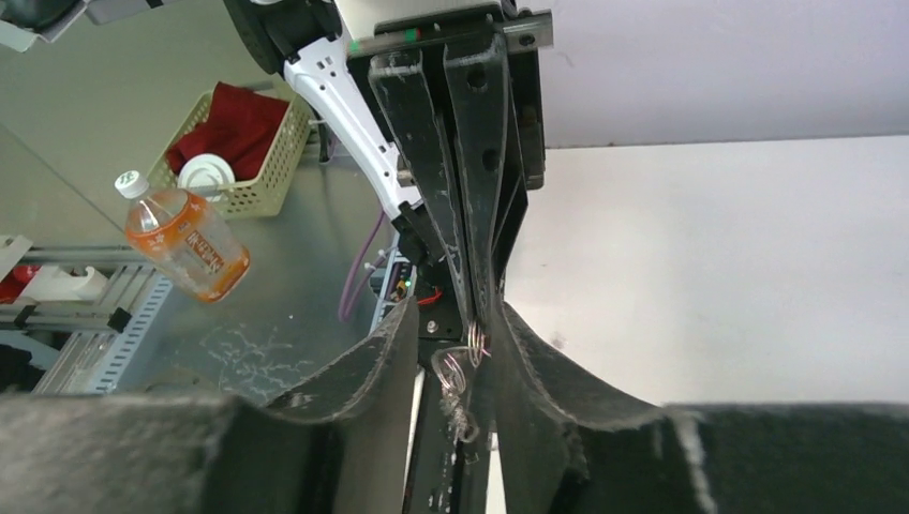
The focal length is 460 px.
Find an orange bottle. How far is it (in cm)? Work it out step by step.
Location: (178, 230)
Edges: (118, 177), (235, 283)
Size in pixels = √((235 - 118)² + (283 - 177)²) = 158 px
Physical size ≈ 19.2 cm
Depth = focal length · physical size / size in pixels = 460 · 19.2 / 158 = 55.9 cm
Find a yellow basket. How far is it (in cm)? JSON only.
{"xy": [254, 197], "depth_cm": 70.9}
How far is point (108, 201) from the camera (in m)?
1.279
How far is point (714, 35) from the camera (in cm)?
63.0
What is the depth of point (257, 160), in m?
0.793
